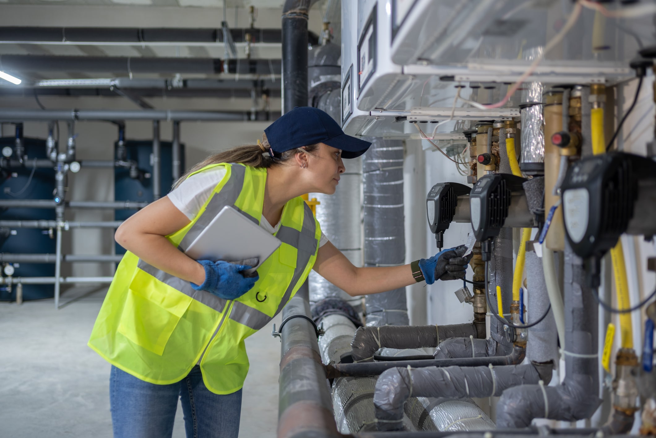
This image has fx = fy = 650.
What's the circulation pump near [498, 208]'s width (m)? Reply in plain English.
The circulation pump near [498, 208]: about 0.15 m.
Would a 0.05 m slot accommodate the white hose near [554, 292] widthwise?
yes
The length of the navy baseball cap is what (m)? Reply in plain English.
About 0.27 m, I think.
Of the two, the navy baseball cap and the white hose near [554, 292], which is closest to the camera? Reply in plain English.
Should be the white hose.
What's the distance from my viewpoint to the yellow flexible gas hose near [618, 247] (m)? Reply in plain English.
It's about 1.24 m away.
